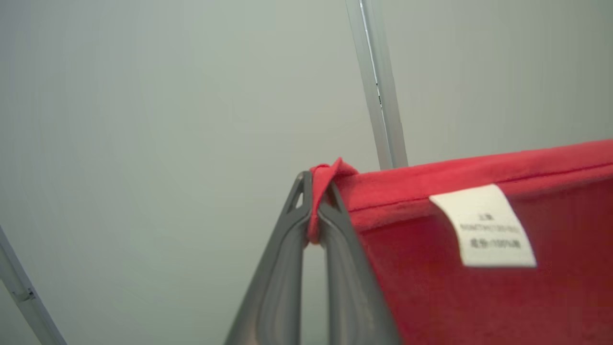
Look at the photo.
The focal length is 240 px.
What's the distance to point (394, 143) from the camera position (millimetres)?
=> ~584 mm
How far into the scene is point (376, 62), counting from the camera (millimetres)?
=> ~549 mm
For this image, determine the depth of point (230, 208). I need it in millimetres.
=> ~575 mm
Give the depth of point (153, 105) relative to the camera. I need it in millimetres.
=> ~527 mm
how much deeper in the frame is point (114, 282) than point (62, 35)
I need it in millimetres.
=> ~99 mm
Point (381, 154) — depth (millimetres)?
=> ~586 mm
